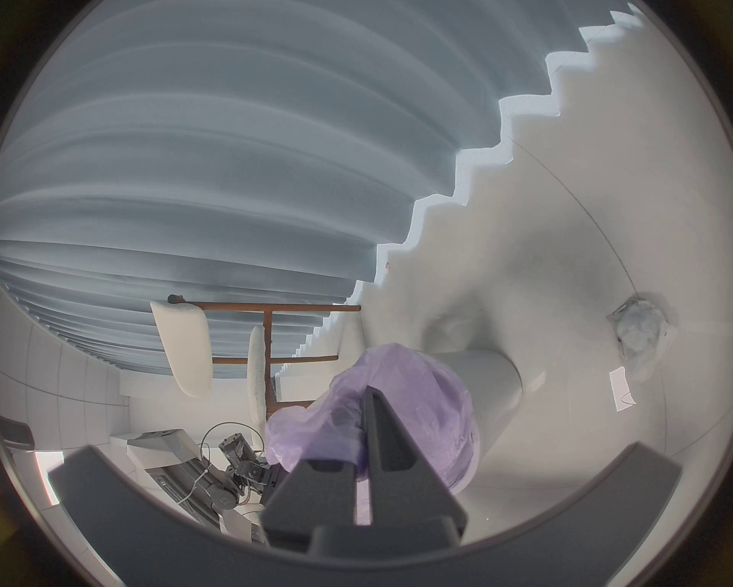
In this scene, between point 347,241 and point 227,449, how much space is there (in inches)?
25.13

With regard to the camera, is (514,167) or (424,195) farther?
(424,195)

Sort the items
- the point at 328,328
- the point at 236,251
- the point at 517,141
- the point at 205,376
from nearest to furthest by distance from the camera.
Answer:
the point at 517,141
the point at 236,251
the point at 205,376
the point at 328,328

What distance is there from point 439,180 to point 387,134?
7.28 inches

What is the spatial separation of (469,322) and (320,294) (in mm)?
572

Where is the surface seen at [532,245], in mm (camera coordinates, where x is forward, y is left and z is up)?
(303, -318, 91)

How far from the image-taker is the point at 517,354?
324 millimetres

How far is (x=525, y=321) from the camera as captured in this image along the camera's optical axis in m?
0.319

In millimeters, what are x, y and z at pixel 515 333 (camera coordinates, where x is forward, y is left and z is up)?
(334, -299, -79)

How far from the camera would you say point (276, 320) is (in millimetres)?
1005

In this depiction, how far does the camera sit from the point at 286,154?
368 millimetres

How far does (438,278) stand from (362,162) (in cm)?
34.6

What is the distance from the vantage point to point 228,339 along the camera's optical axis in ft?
3.599

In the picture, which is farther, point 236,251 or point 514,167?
point 236,251

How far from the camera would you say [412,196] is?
54.5 centimetres

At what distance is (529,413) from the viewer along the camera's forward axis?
28.0 cm

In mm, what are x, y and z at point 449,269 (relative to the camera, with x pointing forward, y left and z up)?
(477, -211, 62)

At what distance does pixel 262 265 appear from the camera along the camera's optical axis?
0.525 metres

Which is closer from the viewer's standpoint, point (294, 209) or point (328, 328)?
point (294, 209)

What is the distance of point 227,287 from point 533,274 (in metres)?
0.892

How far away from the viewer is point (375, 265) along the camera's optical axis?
0.717 m

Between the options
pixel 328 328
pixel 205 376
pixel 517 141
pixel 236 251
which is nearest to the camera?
pixel 517 141

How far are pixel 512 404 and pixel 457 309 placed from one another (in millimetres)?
243
